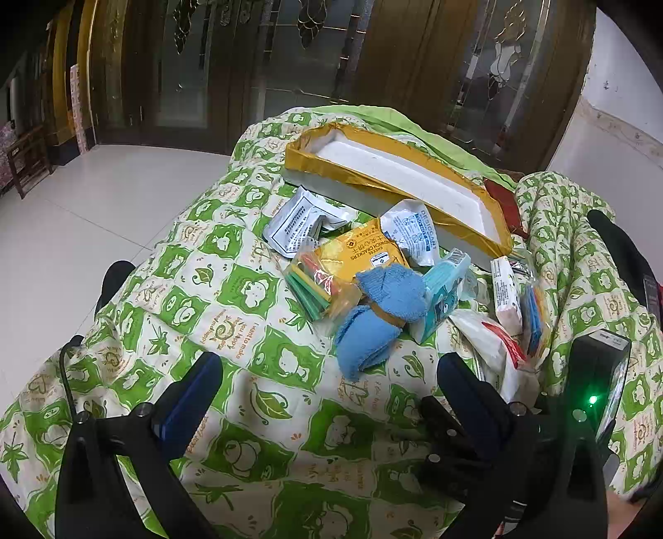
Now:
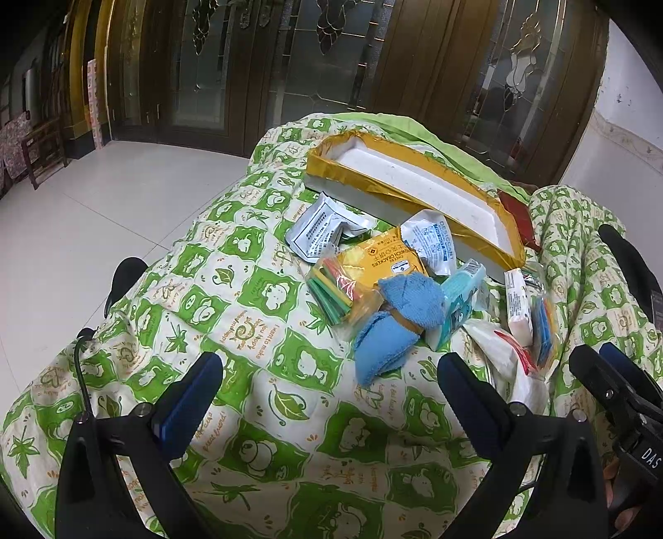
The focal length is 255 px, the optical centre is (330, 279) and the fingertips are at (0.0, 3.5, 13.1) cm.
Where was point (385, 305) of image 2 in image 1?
[365, 298]
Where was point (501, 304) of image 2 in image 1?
[489, 293]
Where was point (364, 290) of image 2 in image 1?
[342, 284]
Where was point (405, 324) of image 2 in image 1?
[385, 317]
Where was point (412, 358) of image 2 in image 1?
[397, 353]
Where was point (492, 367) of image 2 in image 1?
[481, 359]
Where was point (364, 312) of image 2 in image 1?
[343, 306]
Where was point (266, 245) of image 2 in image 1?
[244, 242]
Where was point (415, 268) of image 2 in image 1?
[396, 259]
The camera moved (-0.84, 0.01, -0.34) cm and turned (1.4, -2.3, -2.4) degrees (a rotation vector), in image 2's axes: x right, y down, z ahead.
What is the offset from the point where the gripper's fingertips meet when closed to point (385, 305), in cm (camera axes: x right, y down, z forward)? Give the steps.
In image 1: (365, 298)
Lens distortion: too large to triangulate
Depth by eye ≈ 16.6 cm
Right of the camera = (x − centre x) × depth ÷ focal length = (385 − 330) × 16.6 ÷ 255 = 3.6 cm
Down from the camera = (y − centre y) × depth ÷ focal length = (305 − 279) × 16.6 ÷ 255 = 1.7 cm
Offset = (right, down, depth) − fingertips = (3.6, 1.7, 16.6) − (0.0, 3.5, 13.1) = (3.6, -1.8, 3.5) cm
If I closed now, would that point be between the fingertips? no
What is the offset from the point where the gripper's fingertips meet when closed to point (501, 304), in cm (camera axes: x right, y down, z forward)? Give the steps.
In image 1: (489, 293)
Lens distortion: too large to triangulate
Depth by eye ≈ 25.0 cm
Right of the camera ≈ 20.0 cm
Down from the camera ≈ 2.9 cm
Offset = (right, down, depth) − fingertips = (20.0, 2.9, 25.0) − (0.0, 3.5, 13.1) = (20.0, -0.6, 11.9) cm
If I closed now, would that point be between the fingertips? no
